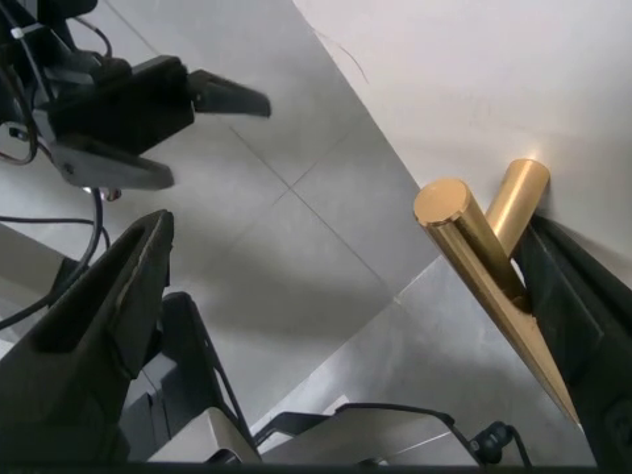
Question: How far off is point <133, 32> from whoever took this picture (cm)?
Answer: 53.1

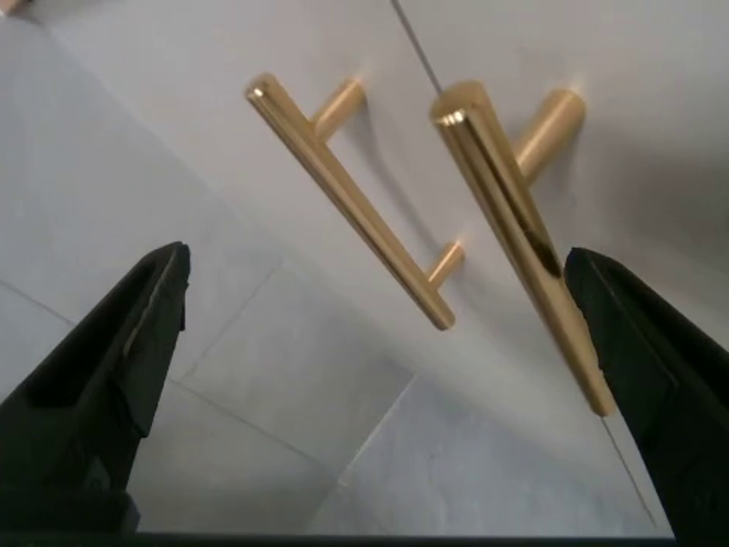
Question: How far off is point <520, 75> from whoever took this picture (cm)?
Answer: 13.4

